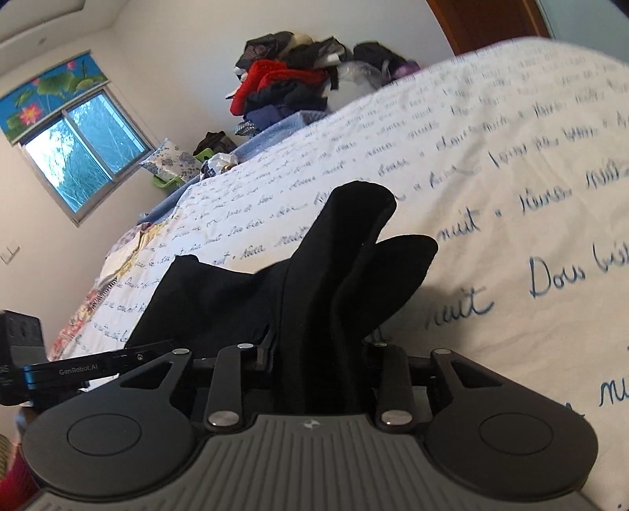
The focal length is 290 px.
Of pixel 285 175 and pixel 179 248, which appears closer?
pixel 285 175

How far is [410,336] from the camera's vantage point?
5.83 inches

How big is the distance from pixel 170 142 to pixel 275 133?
6.092 ft

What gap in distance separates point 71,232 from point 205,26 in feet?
6.979

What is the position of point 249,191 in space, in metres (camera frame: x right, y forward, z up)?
(-0.121, 0.549, 0.141)

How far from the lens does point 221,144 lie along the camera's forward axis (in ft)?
8.723

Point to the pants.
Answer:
(315, 275)

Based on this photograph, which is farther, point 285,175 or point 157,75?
point 157,75

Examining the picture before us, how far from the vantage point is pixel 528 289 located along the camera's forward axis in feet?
0.389

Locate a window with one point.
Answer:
[83,146]

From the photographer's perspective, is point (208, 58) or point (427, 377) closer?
point (427, 377)

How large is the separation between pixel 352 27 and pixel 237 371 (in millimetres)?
2530

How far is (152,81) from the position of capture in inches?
91.26

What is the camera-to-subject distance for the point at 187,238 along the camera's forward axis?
0.584 metres

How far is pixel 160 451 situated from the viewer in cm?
4.2

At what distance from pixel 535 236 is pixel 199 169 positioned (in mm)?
2669

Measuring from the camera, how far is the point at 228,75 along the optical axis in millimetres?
2221

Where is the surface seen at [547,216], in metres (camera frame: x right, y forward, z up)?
(0.144, 0.135, 0.029)

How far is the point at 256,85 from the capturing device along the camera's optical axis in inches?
65.39
